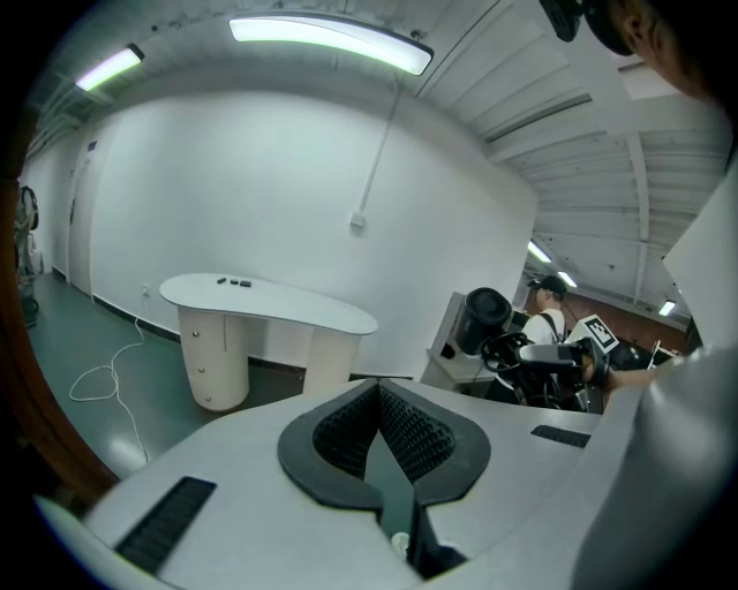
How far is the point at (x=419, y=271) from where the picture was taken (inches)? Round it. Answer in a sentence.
The estimated depth of the point at (x=419, y=271) from the camera is 55 inches.

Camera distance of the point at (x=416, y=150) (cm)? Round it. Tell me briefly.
The point at (x=416, y=150) is at a depth of 111 centimetres.

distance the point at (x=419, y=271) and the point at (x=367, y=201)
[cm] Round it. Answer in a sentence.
In the real scene, the point at (x=419, y=271) and the point at (x=367, y=201) are separated by 68 centimetres, point to point.

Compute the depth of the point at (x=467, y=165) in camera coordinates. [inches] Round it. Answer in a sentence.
The range from the camera to the point at (x=467, y=165) is 47 inches.

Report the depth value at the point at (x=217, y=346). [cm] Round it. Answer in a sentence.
The distance from the camera to the point at (x=217, y=346) is 69 centimetres.

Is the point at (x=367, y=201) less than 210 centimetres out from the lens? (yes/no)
yes

